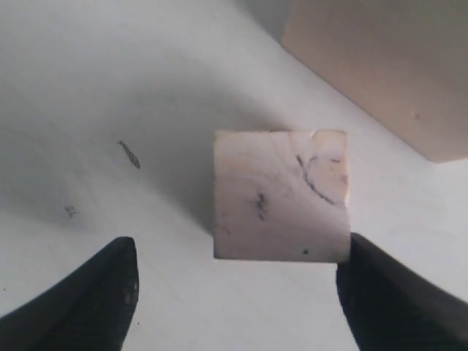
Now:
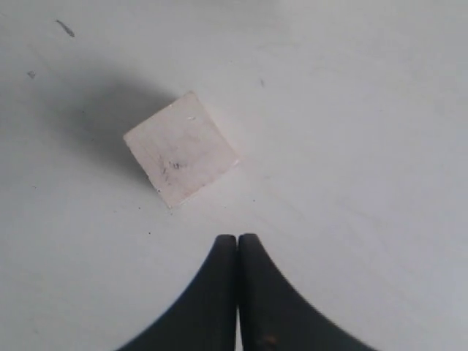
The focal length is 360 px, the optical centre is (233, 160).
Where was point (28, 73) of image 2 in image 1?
[66, 208]
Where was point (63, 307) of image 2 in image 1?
out of view
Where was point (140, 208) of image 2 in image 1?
out of view
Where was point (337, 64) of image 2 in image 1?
out of view
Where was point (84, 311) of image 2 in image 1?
out of view
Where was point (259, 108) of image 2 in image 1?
hidden
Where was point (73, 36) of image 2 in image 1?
[139, 166]
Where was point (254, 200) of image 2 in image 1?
out of view
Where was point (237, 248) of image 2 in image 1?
on the gripper
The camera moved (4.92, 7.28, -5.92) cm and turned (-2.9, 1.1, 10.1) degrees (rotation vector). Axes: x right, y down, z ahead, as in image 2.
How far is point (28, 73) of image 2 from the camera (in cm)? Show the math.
Match in image 1: (66, 208)
Lens distortion: small
Corrected for the turn = (66, 208) rotated by (2.9, -1.1, -10.1) degrees = (68, 219)
Parallax in y = 219 − 73 = 146 px
Pixels from centre = 219 − 160 = 59 px
Depth = (focal length × move down − pixels from centre × move ahead) / parallax = (360 × 7.28 − 59 × (-5.92)) / 146 = (2620.8 − (-349.28)) / 146 = 2970.08 / 146 = 20.3 cm
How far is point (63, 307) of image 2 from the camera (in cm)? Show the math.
Match in image 1: out of view, so can't triangulate
Depth by eye ≈ 19.7 cm
